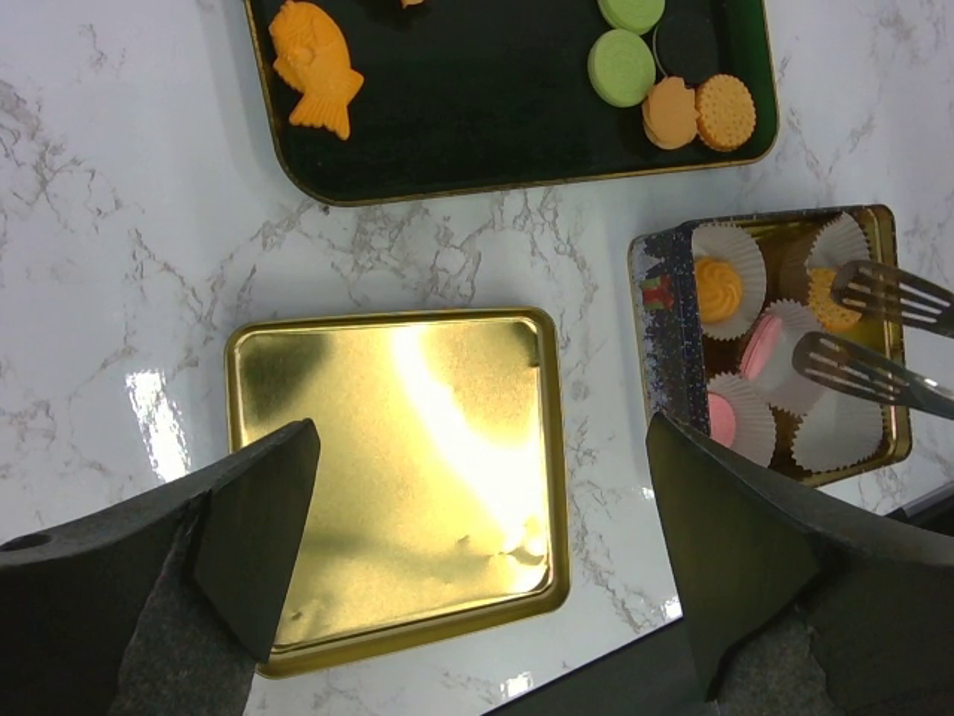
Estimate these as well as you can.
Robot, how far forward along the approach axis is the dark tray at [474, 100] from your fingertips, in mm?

About 235 millimetres.

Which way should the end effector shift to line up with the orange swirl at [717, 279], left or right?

Right.

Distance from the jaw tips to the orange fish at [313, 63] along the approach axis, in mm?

About 205 millimetres.

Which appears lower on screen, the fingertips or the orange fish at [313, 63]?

The fingertips.

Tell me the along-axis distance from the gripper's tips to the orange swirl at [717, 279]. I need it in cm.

About 18.9 centimetres.

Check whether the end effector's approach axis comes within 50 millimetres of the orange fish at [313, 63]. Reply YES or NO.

NO.

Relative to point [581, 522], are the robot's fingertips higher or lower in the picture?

Higher.

